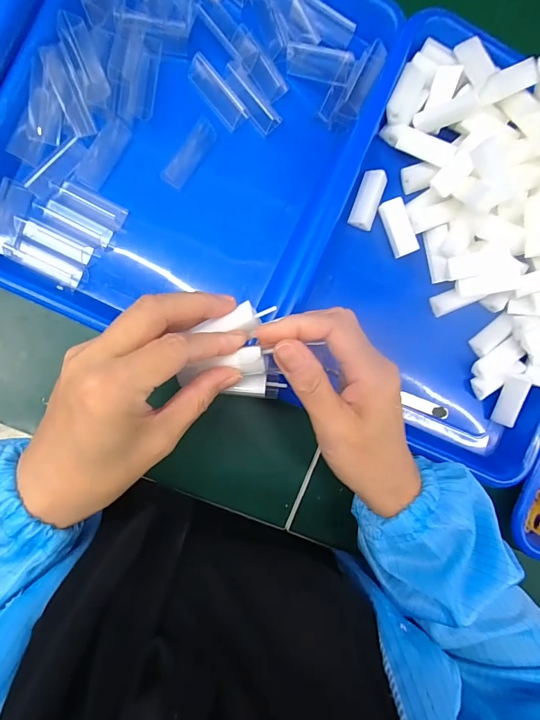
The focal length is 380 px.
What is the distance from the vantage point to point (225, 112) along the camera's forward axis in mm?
309

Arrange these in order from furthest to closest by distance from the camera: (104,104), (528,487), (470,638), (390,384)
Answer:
(528,487) > (104,104) > (470,638) > (390,384)

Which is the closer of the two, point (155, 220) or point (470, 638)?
point (470, 638)

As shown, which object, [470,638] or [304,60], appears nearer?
[470,638]

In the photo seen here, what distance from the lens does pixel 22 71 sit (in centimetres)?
27.2

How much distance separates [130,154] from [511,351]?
355 mm

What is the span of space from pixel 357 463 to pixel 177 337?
0.13m

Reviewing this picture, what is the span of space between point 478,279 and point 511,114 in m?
0.13

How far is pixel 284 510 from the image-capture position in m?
0.33

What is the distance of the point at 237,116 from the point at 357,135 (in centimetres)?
9.8

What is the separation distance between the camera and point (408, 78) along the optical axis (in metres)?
0.31

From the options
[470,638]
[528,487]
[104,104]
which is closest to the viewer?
[470,638]

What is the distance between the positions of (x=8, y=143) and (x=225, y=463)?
0.29 metres

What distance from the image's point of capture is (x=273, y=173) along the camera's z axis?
0.32 metres

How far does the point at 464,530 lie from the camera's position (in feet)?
0.75

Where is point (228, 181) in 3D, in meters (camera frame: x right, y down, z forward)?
(-0.035, -0.149, 0.319)

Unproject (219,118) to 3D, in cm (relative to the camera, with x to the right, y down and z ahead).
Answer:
(-4.1, -19.5, 30.9)

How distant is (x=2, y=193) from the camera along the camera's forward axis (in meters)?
0.28

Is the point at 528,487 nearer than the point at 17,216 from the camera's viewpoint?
No

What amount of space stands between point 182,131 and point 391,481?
30.3cm

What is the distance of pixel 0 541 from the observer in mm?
193

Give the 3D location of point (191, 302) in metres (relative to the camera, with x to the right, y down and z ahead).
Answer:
(-0.043, -0.032, 0.211)

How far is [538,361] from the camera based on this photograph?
330 mm
